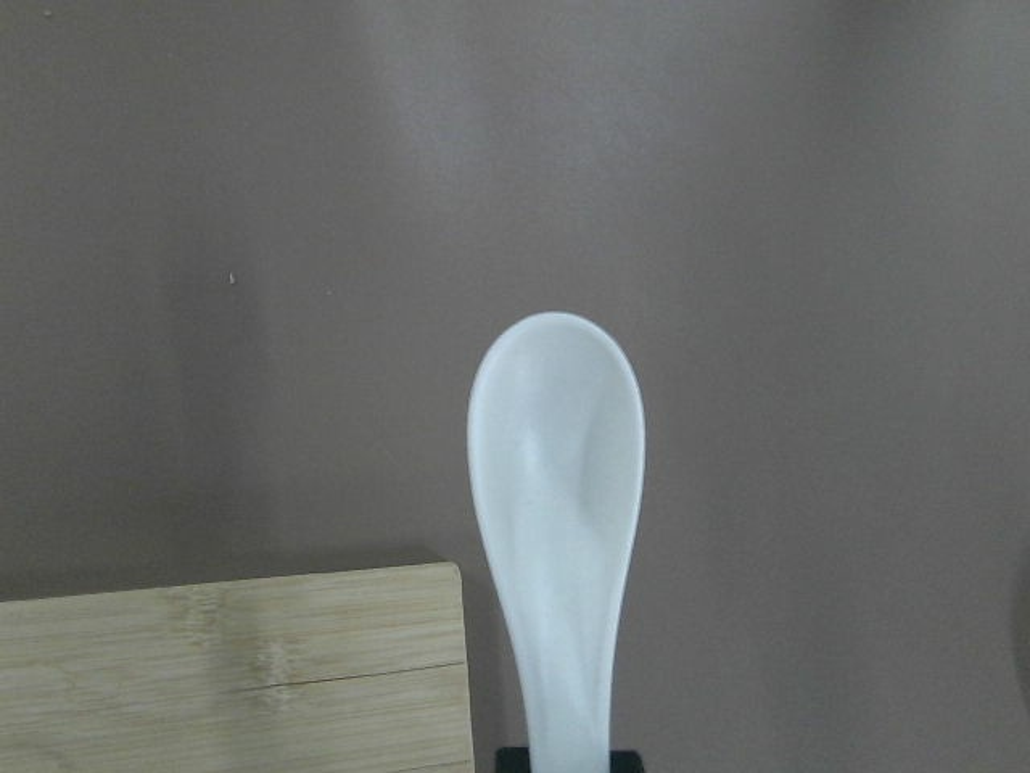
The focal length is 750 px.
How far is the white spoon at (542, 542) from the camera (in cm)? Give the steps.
Real size ≈ 3.2 cm
Opposite edges: (483, 542), (631, 542)
Size in pixels = 631 - 483 = 148 px
Distance from the camera = focal length × real size / size in pixels = 750 × 3.2 / 148 = 16.2 cm
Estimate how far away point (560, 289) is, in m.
0.308
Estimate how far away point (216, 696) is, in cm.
23.2
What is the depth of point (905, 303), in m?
0.346
